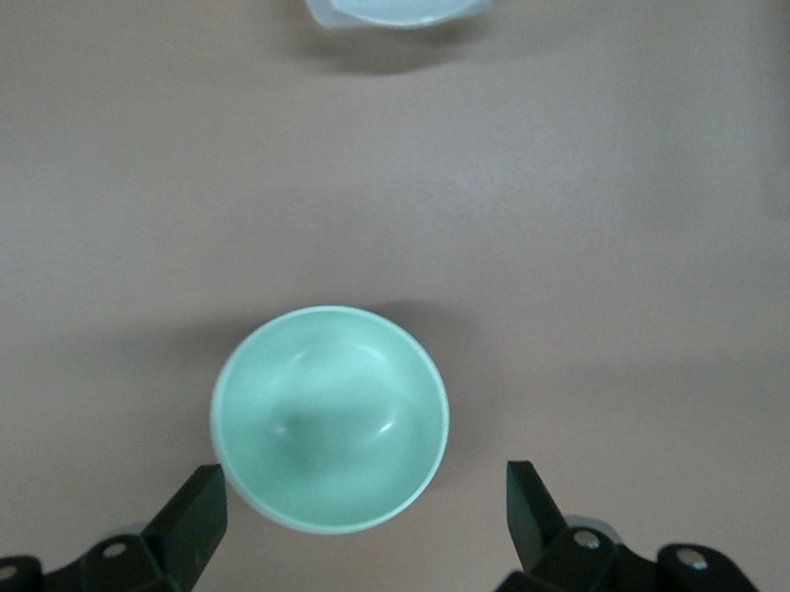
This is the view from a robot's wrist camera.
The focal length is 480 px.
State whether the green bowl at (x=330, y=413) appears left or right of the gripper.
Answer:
left
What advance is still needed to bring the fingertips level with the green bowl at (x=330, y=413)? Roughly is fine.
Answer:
15 centimetres
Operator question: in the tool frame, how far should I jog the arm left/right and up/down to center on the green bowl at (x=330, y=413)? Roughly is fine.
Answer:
3 centimetres left; 3 centimetres down
